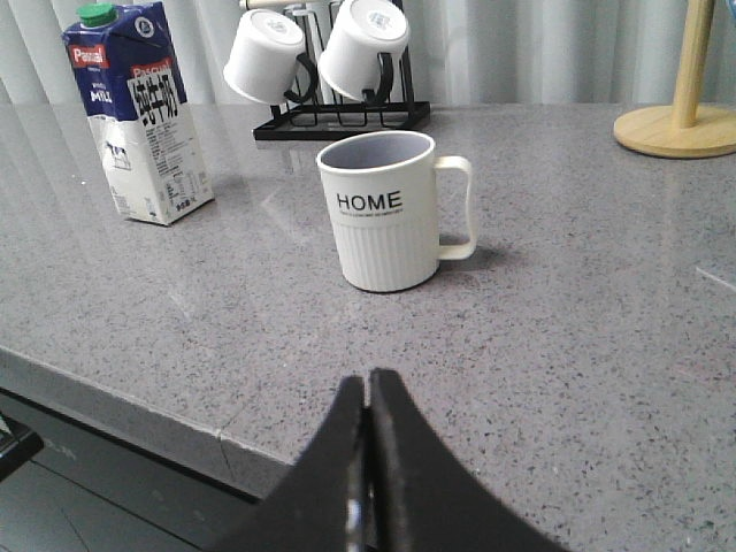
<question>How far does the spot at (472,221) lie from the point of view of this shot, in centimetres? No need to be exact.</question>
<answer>39</answer>
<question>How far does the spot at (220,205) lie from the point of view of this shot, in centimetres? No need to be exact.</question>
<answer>60</answer>
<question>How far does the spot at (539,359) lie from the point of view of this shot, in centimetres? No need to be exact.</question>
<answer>31</answer>
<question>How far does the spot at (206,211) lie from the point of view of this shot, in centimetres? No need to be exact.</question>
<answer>59</answer>
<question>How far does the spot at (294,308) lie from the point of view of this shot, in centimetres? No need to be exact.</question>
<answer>39</answer>
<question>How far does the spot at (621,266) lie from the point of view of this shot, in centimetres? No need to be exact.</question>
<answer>38</answer>
